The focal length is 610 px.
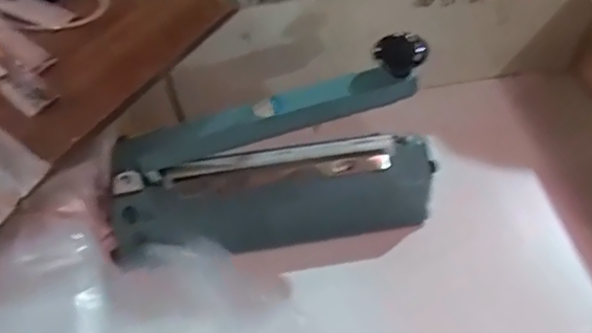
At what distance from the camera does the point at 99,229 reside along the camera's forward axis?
538 millimetres

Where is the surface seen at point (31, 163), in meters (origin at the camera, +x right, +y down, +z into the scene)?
(-0.197, -0.002, 0.455)

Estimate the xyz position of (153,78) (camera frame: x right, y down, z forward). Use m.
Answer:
(-0.123, -0.076, 0.528)

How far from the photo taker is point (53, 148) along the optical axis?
0.468 meters

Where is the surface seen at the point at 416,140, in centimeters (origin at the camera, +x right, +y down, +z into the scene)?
(11.6, -2.5, 58.5)

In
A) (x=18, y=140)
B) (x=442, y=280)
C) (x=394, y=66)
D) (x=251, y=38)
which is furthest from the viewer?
(x=251, y=38)

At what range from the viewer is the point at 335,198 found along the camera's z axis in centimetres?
59.2

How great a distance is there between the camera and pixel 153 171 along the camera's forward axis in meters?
0.543

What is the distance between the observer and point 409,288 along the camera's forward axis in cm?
56.6

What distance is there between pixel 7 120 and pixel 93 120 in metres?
0.070

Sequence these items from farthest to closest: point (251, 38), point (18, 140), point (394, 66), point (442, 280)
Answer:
point (251, 38), point (442, 280), point (394, 66), point (18, 140)

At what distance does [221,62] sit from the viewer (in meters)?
0.651

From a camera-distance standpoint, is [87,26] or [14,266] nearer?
[14,266]

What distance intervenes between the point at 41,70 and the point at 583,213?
550 mm

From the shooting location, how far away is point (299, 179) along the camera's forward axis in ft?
1.884

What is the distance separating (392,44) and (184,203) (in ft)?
0.762

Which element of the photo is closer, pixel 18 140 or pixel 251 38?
pixel 18 140

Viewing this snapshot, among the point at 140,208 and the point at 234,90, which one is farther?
the point at 234,90

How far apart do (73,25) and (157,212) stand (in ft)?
0.641

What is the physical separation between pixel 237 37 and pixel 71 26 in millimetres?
167

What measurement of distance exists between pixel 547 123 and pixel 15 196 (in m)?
0.558

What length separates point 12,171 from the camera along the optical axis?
0.449 meters

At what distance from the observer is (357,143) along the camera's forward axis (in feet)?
1.900
